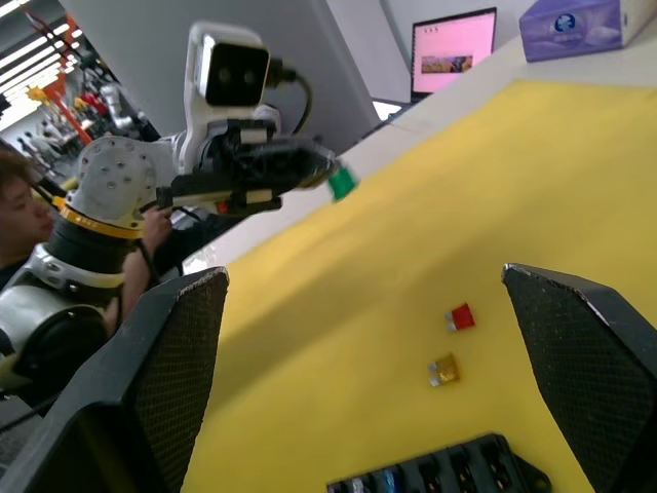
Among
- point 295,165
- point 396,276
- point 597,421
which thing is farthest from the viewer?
point 396,276

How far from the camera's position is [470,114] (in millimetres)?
520

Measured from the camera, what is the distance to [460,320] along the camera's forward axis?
0.275 m

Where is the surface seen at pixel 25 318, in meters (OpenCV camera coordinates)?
(-0.233, 0.057, 0.300)

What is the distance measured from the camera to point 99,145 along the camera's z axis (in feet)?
1.019

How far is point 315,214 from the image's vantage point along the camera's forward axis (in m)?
0.509

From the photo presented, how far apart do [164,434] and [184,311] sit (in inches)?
0.82

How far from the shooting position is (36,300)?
311 mm

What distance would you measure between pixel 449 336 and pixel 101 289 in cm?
28.6

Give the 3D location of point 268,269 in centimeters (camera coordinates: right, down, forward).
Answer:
(-7.2, 2.9, 45.7)

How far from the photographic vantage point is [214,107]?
0.897 ft

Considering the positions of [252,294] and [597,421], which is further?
[252,294]

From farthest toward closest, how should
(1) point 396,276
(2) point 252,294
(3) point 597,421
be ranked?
(2) point 252,294 > (1) point 396,276 > (3) point 597,421

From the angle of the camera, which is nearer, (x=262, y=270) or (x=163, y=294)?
(x=163, y=294)

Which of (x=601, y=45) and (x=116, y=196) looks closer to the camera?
(x=116, y=196)

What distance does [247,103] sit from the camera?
0.907 ft

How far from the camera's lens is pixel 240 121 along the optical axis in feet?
0.938

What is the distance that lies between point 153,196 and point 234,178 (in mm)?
94

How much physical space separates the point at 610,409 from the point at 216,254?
55.2cm

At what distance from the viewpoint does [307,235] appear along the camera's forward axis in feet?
1.562

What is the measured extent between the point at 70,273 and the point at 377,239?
0.271 m

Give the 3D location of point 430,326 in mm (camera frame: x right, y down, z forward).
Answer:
(70, 59, 287)

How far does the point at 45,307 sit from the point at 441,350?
29.9cm
